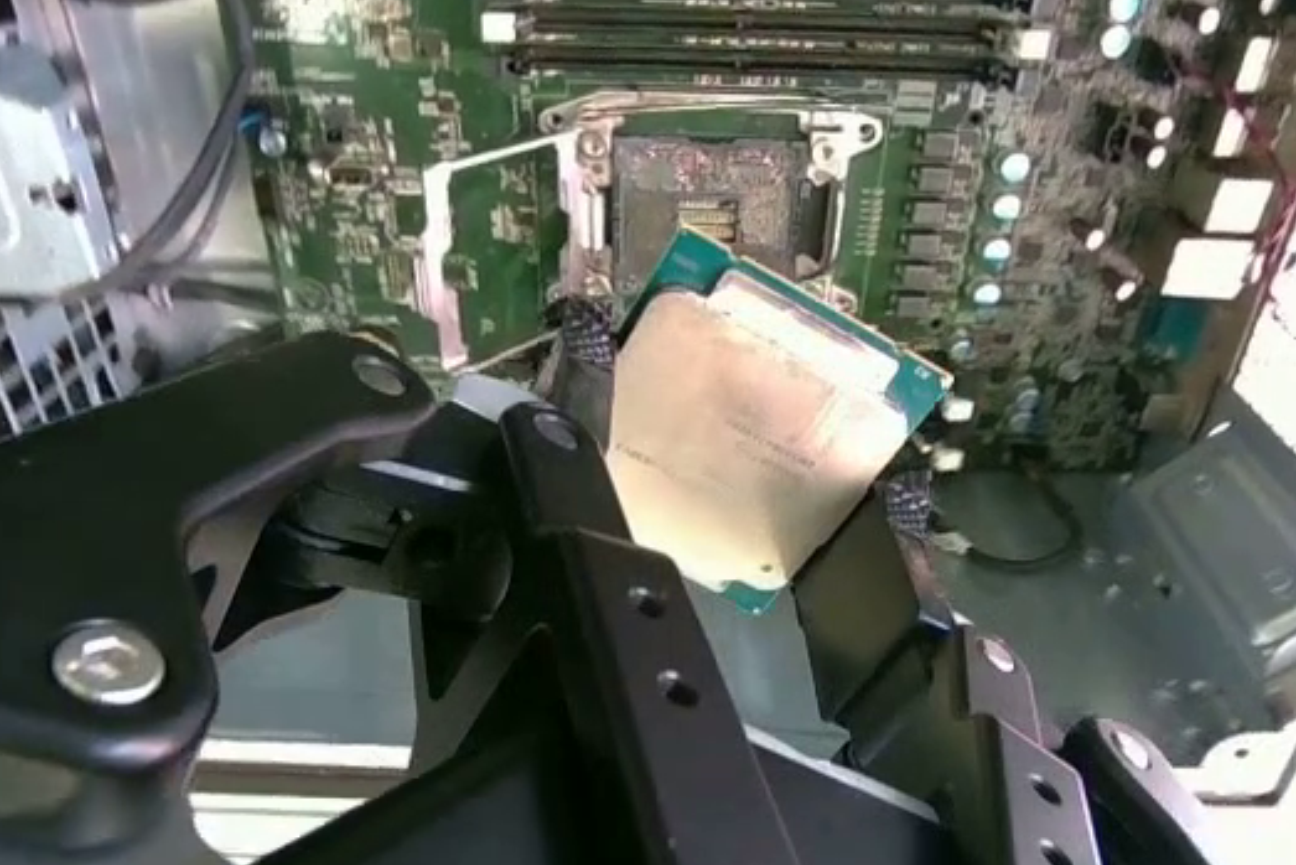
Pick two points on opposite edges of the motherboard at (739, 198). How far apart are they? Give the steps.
Physical span ≈ 30.2 cm
Edges: (258, 198), (1274, 198)
Apparent span = 1274 − 258 = 1016 px
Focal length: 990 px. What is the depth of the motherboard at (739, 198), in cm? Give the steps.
Distance = focal length × physical span / apparent span = 990 × 30.2 / 1016 = 29.4 cm
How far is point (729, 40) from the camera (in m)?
0.280
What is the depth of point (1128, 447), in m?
0.355
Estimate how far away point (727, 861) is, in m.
0.065
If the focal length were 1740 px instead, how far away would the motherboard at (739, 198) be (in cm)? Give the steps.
Distance = focal length × physical span / apparent span = 1740 × 30.2 / 1016 = 51.7 cm
